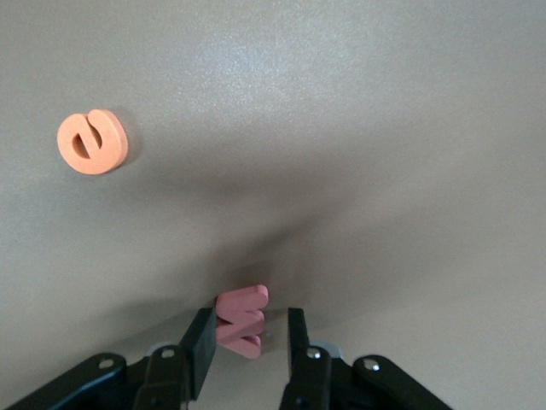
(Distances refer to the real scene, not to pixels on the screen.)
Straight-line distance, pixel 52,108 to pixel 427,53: 16.1 centimetres.
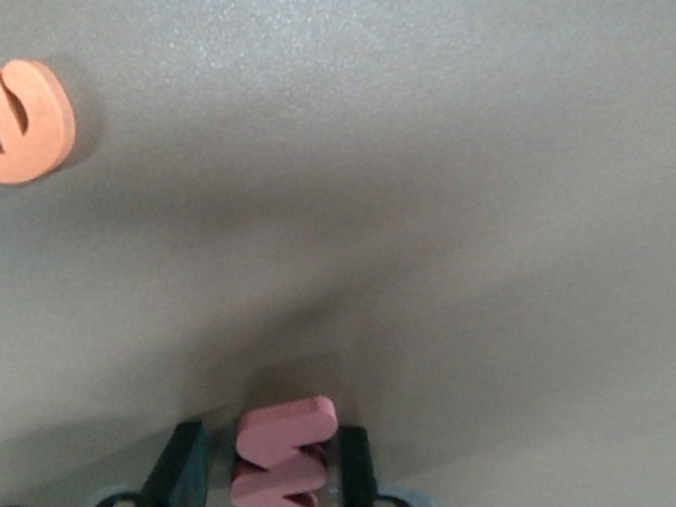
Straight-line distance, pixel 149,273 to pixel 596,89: 11.4 centimetres.
